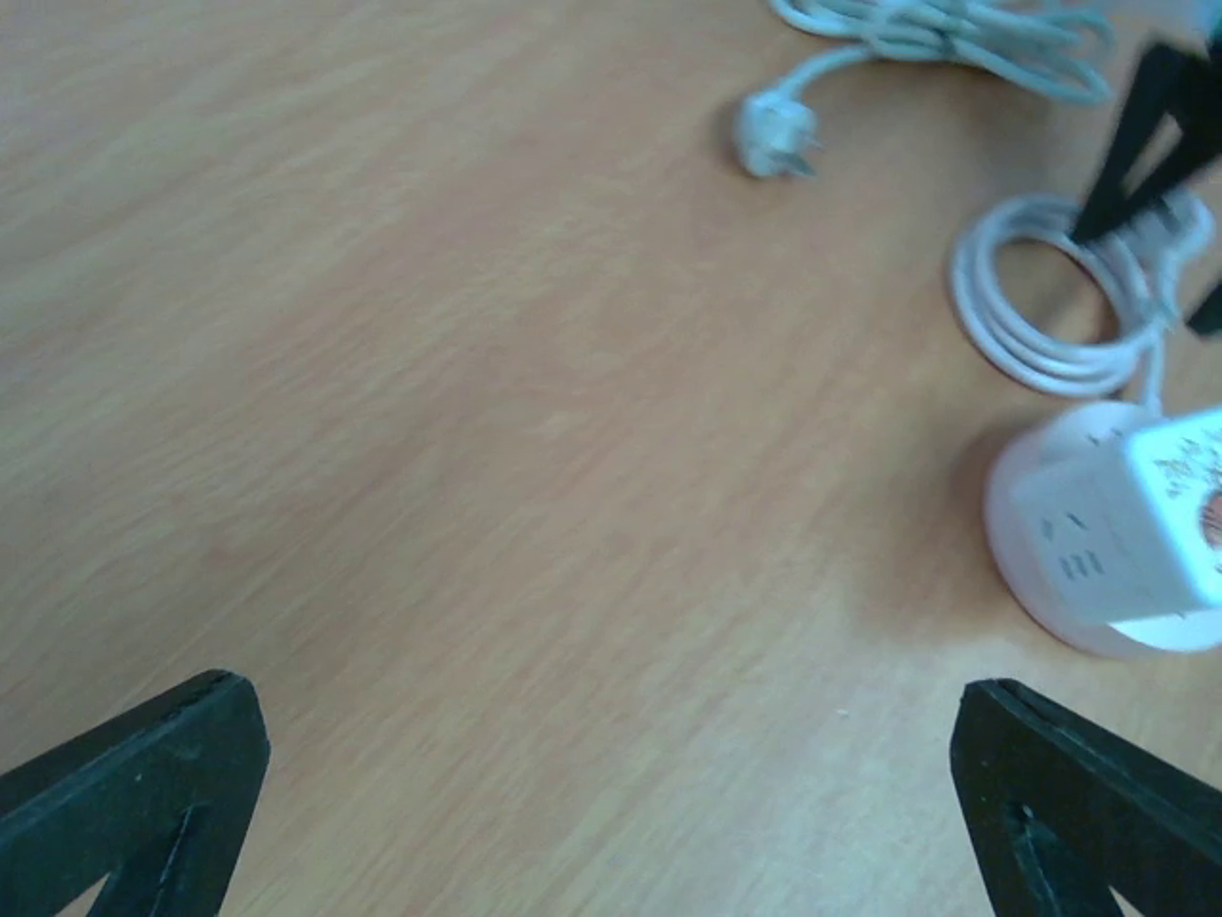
Jaw opening for the plug at (x=774, y=128) (metres)? Just the number.
0.035
Report the depth value at the plug at (x=774, y=128). I need it in metres. Just the number.
0.327
